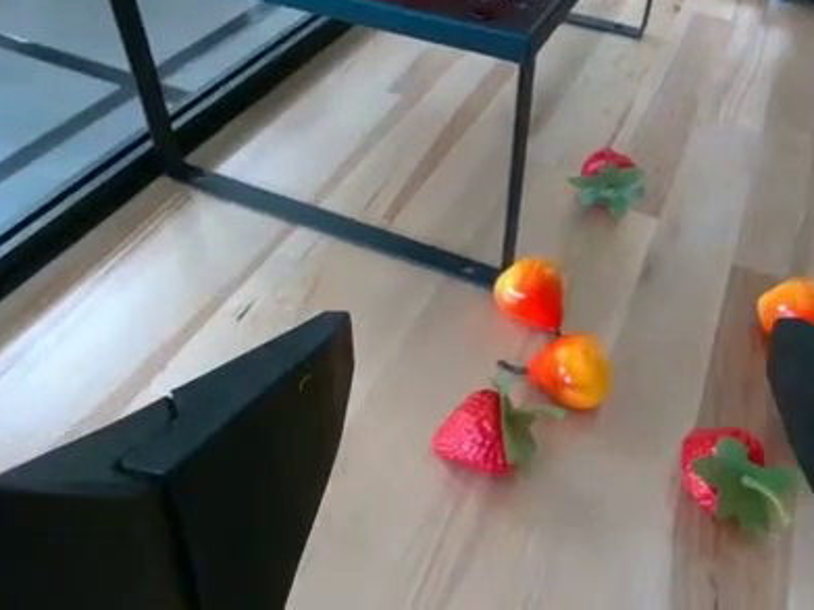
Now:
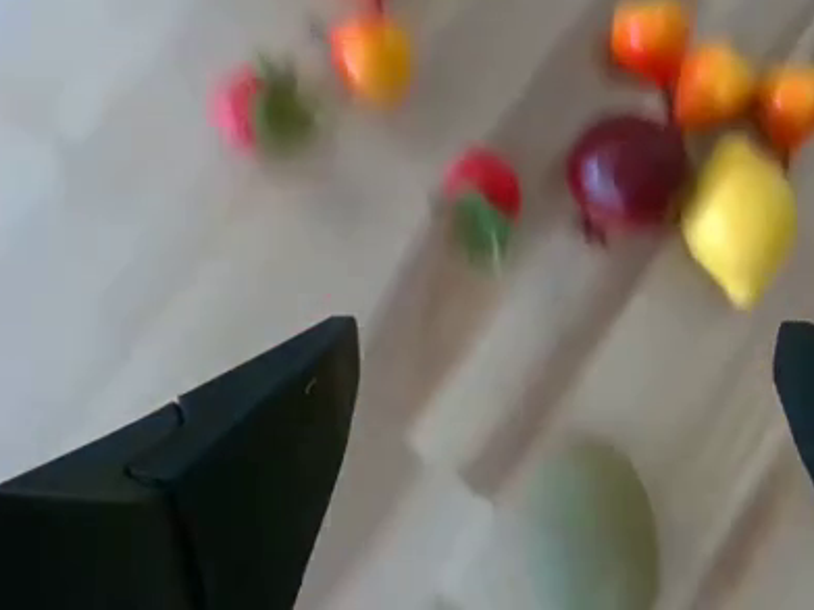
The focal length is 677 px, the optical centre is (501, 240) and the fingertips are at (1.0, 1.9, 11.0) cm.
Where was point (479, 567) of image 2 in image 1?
out of view
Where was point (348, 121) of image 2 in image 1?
[563, 438]
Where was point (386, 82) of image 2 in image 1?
[599, 382]
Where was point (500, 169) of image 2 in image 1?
[742, 433]
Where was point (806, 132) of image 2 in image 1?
out of view
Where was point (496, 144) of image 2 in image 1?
[710, 424]
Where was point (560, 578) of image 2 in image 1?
out of view
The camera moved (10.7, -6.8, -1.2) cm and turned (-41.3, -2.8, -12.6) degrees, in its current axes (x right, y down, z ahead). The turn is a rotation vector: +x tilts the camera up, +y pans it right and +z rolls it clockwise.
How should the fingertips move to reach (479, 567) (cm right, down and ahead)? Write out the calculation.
Match in image 1: out of view, so can't triangulate
Depth ≈ 26.7 cm
Right of the camera = (x − centre x) × depth / focal length = (479 − 501) × 26.7 / 677 = -0.9 cm
Down from the camera = (y − centre y) × depth / focal length = (567 − 240) × 26.7 / 677 = 12.9 cm
From the fingertips = (right, down, depth) − fingertips = (-0.9, 12.9, 26.7) − (1.0, 1.9, 11.0) = (-1.9, 11.0, 15.7) cm
Between the fingers? no
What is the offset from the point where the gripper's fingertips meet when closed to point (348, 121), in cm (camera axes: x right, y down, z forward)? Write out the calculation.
Match in image 1: (563, 438)
Lens distortion: small
Corrected for the turn = (563, 438) rotated by (41.3, 2.8, 12.6) degrees = (612, -57)
Disparity in x = 612 − 348 = 264 px
Pixels from centre = 612 − 501 = 111 px
Depth = (focal length × move right − pixels from centre × move ahead) / disparity = (677 × 10.7 − 111 × (-1.2)) / 264 = (7243.9 − (-133.2)) / 264 = 7377.1 / 264 = 27.9 cm
Right of the camera = (x − centre x) × depth / focal length = (348 − 501) × 27.9 / 677 = -6.3 cm
Down from the camera = (y − centre y) × depth / focal length = (121 − 240) × 27.9 / 677 = -4.9 cm
From the fingertips = (right, down, depth) − fingertips = (-6.3, -4.9, 27.9) − (1.0, 1.9, 11.0) = (-7.3, -6.8, 16.9) cm
Between the fingers? no
